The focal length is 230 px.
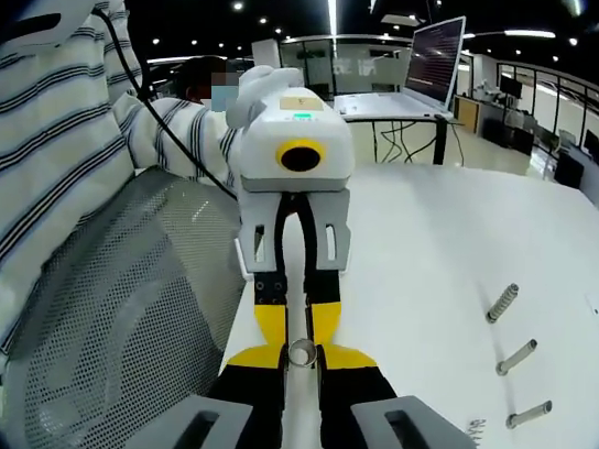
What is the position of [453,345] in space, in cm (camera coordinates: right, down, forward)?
(15.9, 11.9, 17.6)

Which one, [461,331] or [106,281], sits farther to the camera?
[461,331]

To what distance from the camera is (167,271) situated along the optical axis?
0.23 metres

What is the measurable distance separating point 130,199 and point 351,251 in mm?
287

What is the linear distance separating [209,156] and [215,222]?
0.345ft

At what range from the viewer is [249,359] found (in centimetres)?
8.3

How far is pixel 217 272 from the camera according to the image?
0.29 m

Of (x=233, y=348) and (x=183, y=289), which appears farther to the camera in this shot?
(x=183, y=289)

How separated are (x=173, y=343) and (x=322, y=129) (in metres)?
0.24

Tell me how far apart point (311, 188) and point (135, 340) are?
209mm

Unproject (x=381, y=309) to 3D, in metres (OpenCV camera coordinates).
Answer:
(0.089, 0.091, 0.229)

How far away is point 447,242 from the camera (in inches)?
11.63

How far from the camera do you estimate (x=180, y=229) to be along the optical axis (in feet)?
0.89

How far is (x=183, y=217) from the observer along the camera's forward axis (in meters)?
0.28

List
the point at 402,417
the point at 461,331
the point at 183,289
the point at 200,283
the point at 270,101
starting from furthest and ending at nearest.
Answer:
the point at 200,283 > the point at 183,289 > the point at 461,331 > the point at 270,101 > the point at 402,417

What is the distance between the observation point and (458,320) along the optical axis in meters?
0.20

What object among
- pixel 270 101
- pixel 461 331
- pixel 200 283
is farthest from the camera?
pixel 200 283

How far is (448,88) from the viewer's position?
347 mm

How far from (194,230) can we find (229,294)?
0.10 meters

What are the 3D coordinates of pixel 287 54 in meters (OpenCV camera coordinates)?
(-0.281, -4.364, 4.786)

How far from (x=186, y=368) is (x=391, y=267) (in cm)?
26.9

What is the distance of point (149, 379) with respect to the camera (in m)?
0.15

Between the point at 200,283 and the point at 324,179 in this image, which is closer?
the point at 324,179
